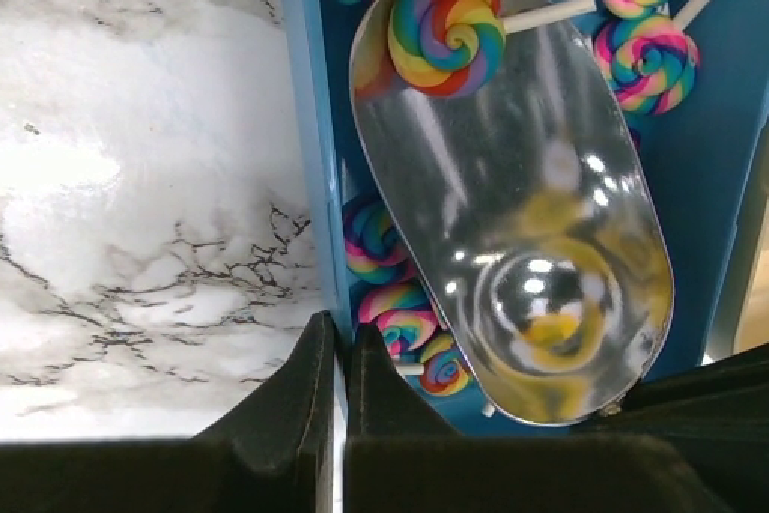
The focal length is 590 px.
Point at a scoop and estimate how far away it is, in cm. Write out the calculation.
Position in the image: (513, 187)
Edges: (406, 243), (628, 134)
Size in pixels = sqrt((628 - 406)^2 + (243 - 134)^2) = 247 px
True size: about 5.7 cm
Distance from the camera = focal length * true size / size in pixels = 590 * 5.7 / 247 = 13.6 cm
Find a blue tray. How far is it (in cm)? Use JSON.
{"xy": [697, 151], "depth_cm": 15.4}
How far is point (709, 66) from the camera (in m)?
0.146
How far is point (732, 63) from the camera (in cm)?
14.2
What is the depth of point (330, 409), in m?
0.090
